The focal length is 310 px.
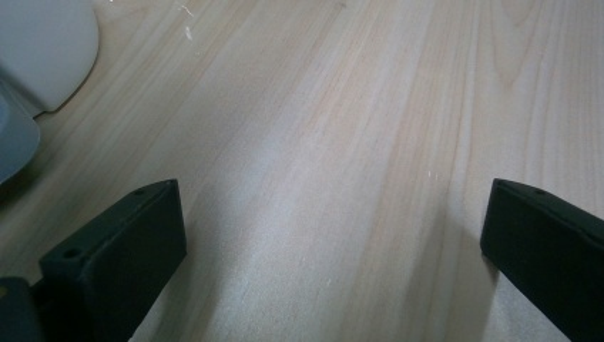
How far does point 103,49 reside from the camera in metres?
0.14

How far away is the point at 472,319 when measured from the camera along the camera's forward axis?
0.09m

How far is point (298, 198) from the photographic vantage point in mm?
106

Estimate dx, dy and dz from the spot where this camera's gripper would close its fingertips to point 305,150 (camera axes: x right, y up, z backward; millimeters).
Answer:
(-8, 15, -1)

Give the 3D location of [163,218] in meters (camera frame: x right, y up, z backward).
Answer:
(-0.032, -0.011, -0.072)

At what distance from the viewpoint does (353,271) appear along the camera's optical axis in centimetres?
9.5

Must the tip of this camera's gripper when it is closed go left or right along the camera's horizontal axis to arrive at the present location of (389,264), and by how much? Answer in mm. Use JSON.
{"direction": "right", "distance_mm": 18}

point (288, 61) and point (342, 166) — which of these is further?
point (288, 61)

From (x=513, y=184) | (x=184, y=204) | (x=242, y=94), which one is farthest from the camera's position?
(x=242, y=94)

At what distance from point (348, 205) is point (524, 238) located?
0.162 feet

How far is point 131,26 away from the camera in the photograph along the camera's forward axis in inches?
5.65

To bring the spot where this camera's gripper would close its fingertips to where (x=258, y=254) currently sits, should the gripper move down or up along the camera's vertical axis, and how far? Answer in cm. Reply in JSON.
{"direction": "down", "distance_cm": 1.9}

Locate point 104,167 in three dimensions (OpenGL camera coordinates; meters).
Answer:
(-0.071, 0.001, -0.110)

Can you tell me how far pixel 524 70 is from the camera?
133 mm

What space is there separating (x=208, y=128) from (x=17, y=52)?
61 mm

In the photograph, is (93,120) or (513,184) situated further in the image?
(93,120)

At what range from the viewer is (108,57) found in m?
0.13

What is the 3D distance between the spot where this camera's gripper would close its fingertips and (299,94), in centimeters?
4.2

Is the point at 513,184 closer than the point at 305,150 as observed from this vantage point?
Yes

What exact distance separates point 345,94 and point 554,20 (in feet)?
0.37

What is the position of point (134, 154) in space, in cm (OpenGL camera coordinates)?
(-6.1, 0.6, -11.3)

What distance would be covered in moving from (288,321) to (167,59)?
0.12 meters

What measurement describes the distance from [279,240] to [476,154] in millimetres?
79

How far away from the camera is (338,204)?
10.5 centimetres

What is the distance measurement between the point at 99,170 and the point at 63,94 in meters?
0.04

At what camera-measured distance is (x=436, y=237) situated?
0.10 metres

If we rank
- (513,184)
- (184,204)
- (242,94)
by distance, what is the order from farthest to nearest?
(242,94), (184,204), (513,184)
